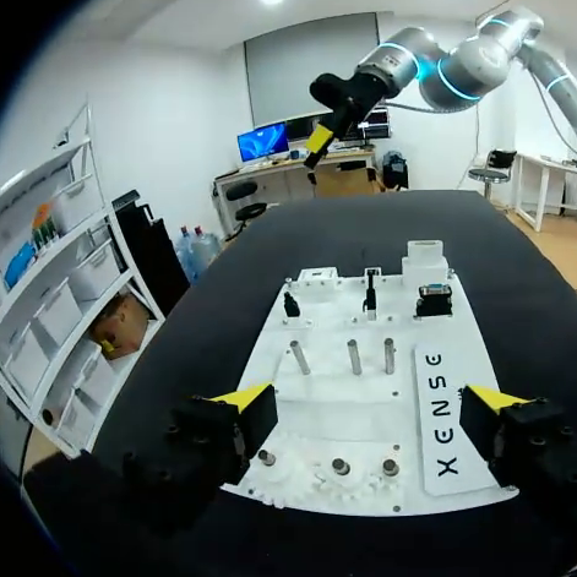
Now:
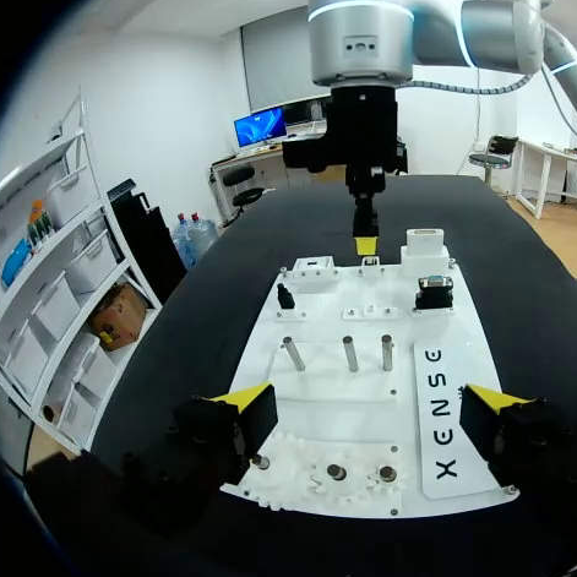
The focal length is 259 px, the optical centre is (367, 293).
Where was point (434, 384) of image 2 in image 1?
[434, 385]
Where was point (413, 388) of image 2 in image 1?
[414, 390]
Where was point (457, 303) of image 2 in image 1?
[456, 310]
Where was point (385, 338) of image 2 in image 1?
[387, 342]
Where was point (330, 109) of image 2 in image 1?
[330, 124]
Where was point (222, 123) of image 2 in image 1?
[225, 138]
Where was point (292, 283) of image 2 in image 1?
[297, 293]
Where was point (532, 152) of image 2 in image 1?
[530, 165]
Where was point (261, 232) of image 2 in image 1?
[266, 244]
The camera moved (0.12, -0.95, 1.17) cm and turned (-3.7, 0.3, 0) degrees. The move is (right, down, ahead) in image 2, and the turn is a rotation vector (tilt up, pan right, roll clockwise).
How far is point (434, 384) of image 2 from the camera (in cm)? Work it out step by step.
Match in image 1: (434, 385)
Lens distortion: too large to triangulate
Depth ≈ 20.6 cm
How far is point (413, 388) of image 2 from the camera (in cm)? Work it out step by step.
Match in image 1: (414, 390)
Lens distortion: too large to triangulate
Depth ≈ 20.6 cm
